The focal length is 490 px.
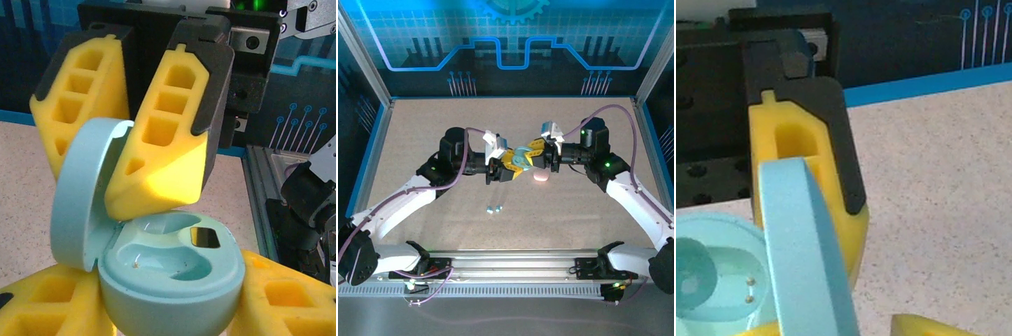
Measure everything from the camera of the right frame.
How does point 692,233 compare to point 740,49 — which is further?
point 740,49

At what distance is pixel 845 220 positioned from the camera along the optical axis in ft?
0.387

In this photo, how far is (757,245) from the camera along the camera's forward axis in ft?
0.346

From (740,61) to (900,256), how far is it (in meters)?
0.395

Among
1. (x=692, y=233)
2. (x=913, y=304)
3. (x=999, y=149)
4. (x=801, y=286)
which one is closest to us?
(x=801, y=286)

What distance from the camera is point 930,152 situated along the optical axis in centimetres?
64.3

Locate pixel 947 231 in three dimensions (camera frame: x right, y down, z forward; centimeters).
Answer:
(11.2, 6.9, 52.8)

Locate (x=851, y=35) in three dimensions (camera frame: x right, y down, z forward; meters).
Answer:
(0.012, -0.207, 0.761)

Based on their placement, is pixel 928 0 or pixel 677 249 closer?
pixel 677 249

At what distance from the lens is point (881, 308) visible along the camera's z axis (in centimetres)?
45.8

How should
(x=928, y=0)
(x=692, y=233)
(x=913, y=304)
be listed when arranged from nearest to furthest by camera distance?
(x=692, y=233), (x=913, y=304), (x=928, y=0)

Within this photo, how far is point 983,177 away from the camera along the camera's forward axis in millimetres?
594

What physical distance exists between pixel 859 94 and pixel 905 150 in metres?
0.183

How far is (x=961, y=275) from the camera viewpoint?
0.482 m

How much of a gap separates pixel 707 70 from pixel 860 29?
64.9cm

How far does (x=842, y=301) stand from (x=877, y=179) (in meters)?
0.537

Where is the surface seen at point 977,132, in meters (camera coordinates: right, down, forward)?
(0.183, -0.048, 0.668)

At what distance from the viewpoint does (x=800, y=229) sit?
72mm

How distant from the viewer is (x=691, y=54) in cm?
13.6

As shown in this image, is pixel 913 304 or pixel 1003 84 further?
pixel 1003 84

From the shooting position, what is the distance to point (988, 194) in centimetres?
57.0

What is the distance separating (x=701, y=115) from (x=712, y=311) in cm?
6.8

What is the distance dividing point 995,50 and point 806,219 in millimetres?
824
